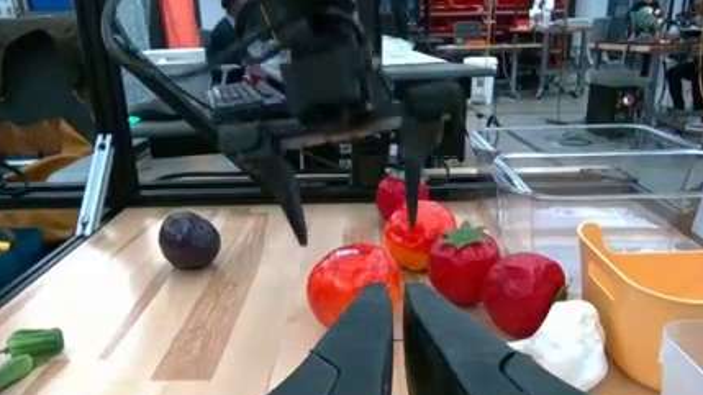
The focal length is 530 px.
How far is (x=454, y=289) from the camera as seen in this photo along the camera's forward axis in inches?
17.97

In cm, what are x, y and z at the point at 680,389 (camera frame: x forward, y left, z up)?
(29.6, -18.6, -10.8)

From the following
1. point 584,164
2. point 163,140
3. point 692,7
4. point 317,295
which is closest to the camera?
point 317,295

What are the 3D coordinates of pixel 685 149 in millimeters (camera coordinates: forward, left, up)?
(604, -379, 54)

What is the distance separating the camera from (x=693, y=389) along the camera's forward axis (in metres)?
0.282

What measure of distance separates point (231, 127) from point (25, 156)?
1.344 meters

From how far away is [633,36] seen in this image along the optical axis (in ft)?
13.939

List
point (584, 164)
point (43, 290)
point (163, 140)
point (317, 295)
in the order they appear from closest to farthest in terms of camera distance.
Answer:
point (317, 295), point (43, 290), point (584, 164), point (163, 140)

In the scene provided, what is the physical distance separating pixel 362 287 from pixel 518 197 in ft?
0.644

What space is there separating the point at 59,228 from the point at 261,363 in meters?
0.558

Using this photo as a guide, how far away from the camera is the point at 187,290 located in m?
0.519

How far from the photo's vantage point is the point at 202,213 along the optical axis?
0.738 m

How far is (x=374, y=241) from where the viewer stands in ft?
2.063

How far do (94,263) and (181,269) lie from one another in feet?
0.350

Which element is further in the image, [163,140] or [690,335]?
[163,140]

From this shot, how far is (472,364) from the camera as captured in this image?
70 mm

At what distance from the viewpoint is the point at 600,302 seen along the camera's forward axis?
1.278 feet

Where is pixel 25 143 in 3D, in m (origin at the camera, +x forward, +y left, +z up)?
(1.460, 0.900, 0.149)

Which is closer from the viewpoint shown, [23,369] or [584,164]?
[23,369]

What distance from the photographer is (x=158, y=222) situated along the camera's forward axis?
716mm

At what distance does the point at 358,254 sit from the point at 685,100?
14.943 feet

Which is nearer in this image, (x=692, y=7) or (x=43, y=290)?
(x=43, y=290)

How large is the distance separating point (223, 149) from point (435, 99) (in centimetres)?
16.2
